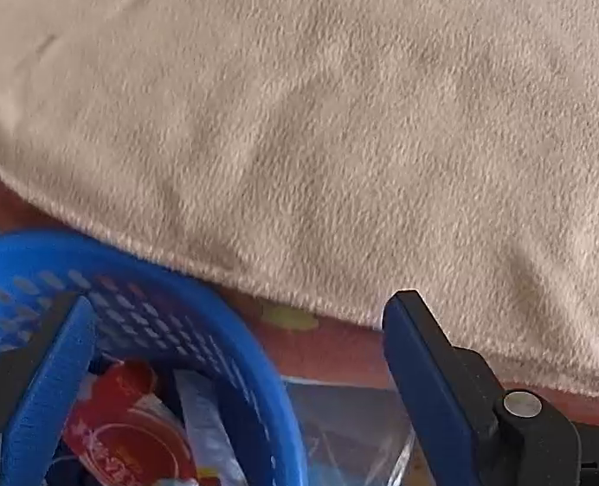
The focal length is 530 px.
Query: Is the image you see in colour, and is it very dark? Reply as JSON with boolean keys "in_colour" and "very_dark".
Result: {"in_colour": true, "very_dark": false}
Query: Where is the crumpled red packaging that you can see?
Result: In the blue basket
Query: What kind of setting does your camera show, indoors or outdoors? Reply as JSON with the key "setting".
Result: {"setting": "indoors"}
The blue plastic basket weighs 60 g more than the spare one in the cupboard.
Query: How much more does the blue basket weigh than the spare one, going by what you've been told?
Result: The blue basket weighs 60 g more than the spare one.
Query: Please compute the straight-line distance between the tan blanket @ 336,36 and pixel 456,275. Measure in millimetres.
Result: 110
